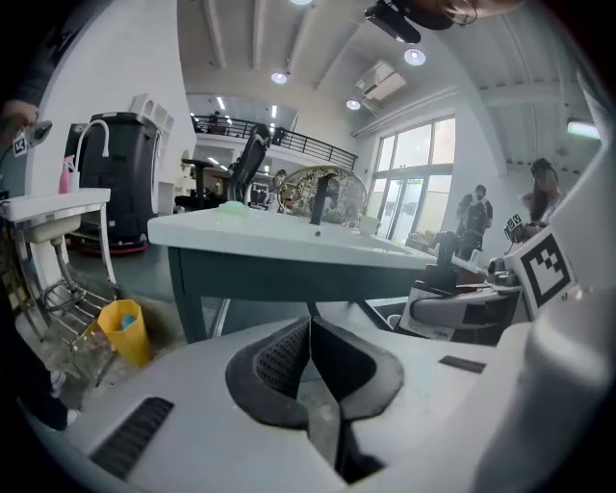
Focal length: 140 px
Q1. Need depth of the spot at pixel [290, 136] from the camera.
(a) 5.0m (b) 10.8m
A1. a

Q2. Find the difference in distance from the camera, the spot at pixel [394, 143] versus the spot at pixel [419, 168].
(a) 0.4m (b) 0.1m (c) 0.8m (d) 0.2m
A2. c

Q3. depth check: the spot at pixel [382, 181] vs the spot at pixel [426, 169], which is farther
(a) the spot at pixel [382, 181] (b) the spot at pixel [426, 169]
A3. a

Q4. Which has the larger distance to the camera, the spot at pixel [378, 192] or the spot at pixel [433, 284]?
(a) the spot at pixel [433, 284] (b) the spot at pixel [378, 192]
A4. b

Q5. Distance, the spot at pixel [426, 169] to the spot at pixel [433, 284]?
(a) 2.4m (b) 10.7m (c) 5.1m
A5. c

